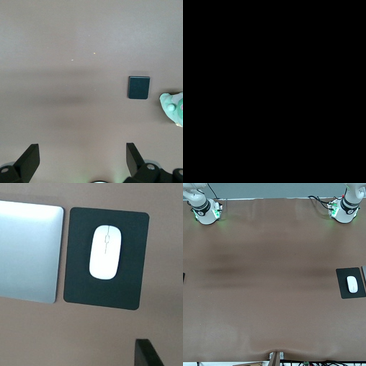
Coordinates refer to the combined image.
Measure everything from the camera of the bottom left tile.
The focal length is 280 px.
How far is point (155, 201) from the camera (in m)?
0.564
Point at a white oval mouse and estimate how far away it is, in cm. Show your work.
Pixel: (104, 252)
Opposite edges: (102, 279), (108, 225)
Size in pixels = √((108 − 102)² + (279 − 225)²) = 54 px
Actual size ≈ 11.4 cm
Distance from the camera = focal length × actual size / size in pixels = 280 × 11.4 / 54 = 59.1 cm
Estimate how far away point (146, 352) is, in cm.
13.2
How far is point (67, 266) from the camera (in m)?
0.604
